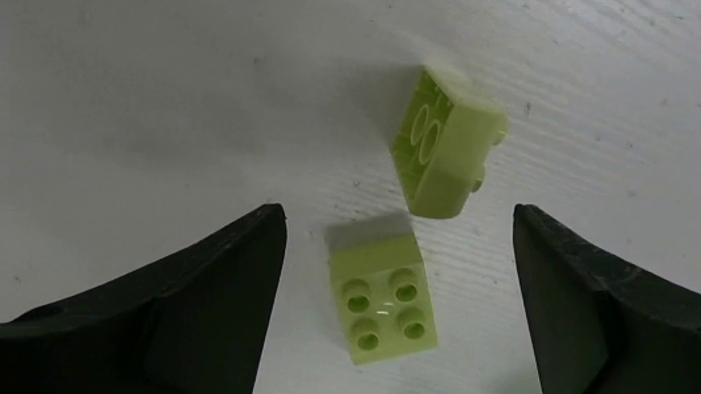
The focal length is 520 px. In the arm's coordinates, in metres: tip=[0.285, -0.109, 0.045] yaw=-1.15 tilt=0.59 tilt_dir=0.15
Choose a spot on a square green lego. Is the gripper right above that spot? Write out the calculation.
Square green lego: pixel (380, 291)
Spot straight below the gripper: (383, 178)
Offset right in the image ~ -0.004 m
Offset up in the image ~ -0.033 m
Image right, in the arm's axes = (cos(yaw), sin(yaw)) = (cos(-1.15), sin(-1.15)) = (0.408, -0.913)
Image up, in the arm's axes = (-sin(yaw), cos(yaw)) = (0.913, 0.408)
Move = offset right * image right + offset up * image up = -0.004 * (0.408, -0.913) + (-0.033) * (0.913, 0.408) = (-0.032, -0.010) m
New position = tip + move = (0.285, -0.109) + (-0.032, -0.010) = (0.253, -0.119) m
Length of the move = sqrt((-0.032)**2 + (-0.010)**2) = 0.034 m
Lined up (within 0.02 m)? 0.034 >= 0.02, so no
